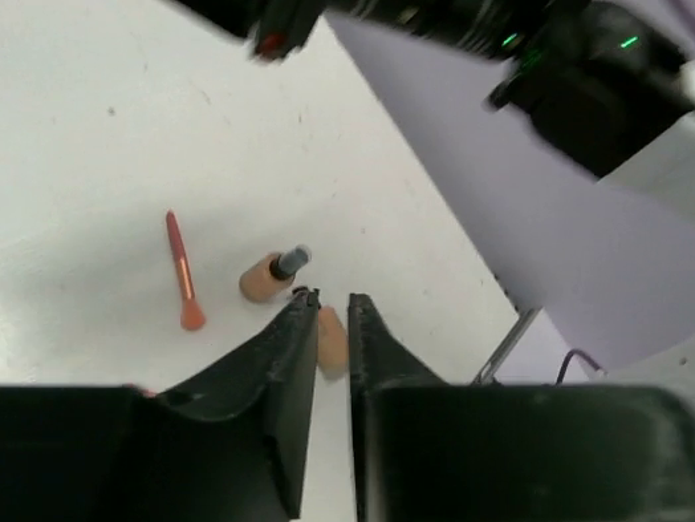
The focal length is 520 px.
the bottle near (271,274) distance from viewpoint:
49.7 cm
proximity winner the point at (171,145) vs the point at (342,32):
the point at (171,145)
depth gap the point at (519,237) vs the point at (322,360):
26.2 cm
line length the bottle near (271,274) to the point at (332,41):
43.6 cm
the point at (651,64) observed depth:
24.3 cm
farther from lens, the point at (263,385) or the point at (332,41):
the point at (332,41)
